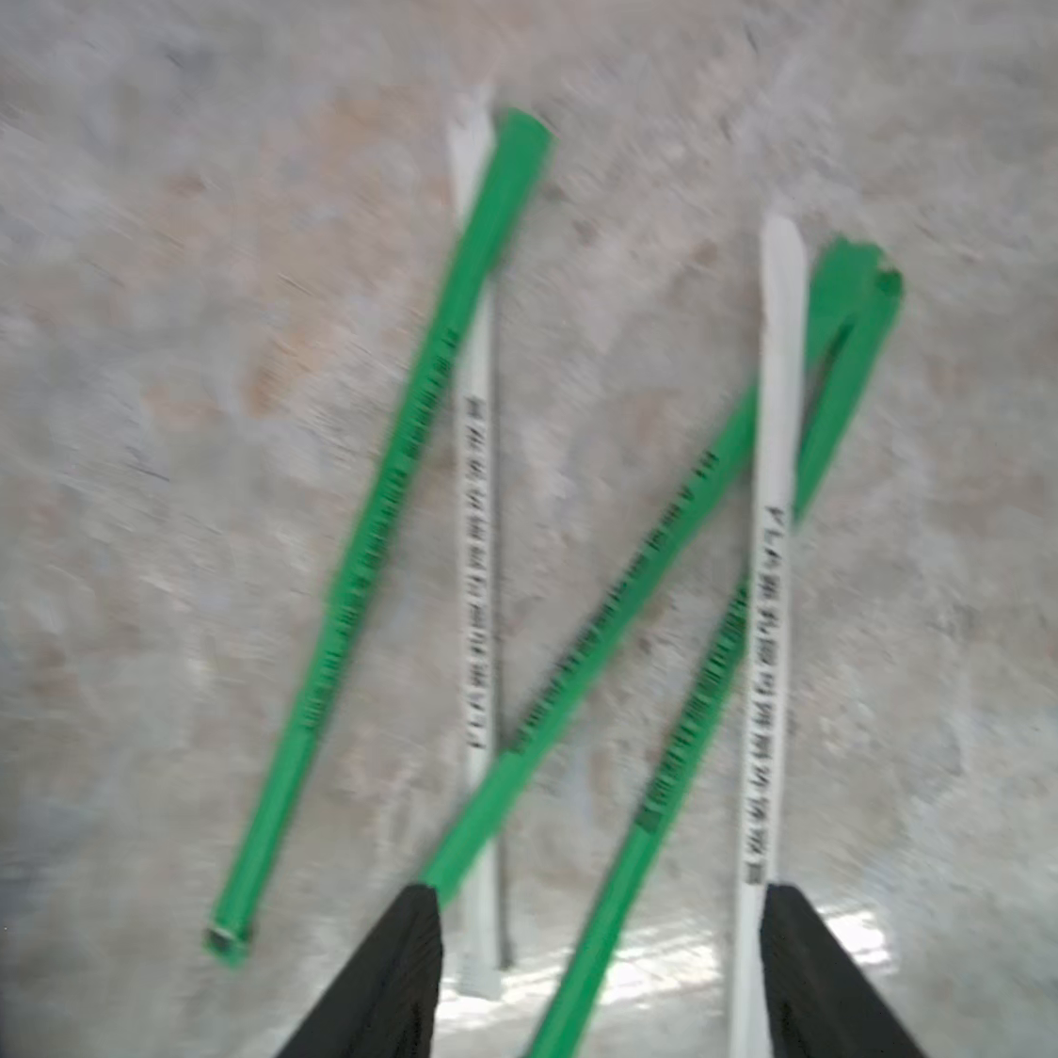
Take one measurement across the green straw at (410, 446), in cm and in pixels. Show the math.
Real size ≈ 24.2 cm
Endpoints: (223, 960), (531, 117)
Size in the image = √((531 - 223)² + (960 - 117)²) = 898 px
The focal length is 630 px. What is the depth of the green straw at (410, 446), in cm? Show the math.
Distance from the camera = focal length · real size / size in the image = 630 · 24.2 / 898 = 17.0 cm
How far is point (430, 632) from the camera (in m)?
0.183
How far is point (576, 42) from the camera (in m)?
0.181
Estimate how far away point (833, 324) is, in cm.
16.8
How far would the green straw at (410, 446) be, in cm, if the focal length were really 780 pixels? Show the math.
Distance from the camera = focal length · real size / size in the image = 780 · 24.2 / 898 = 21.0 cm
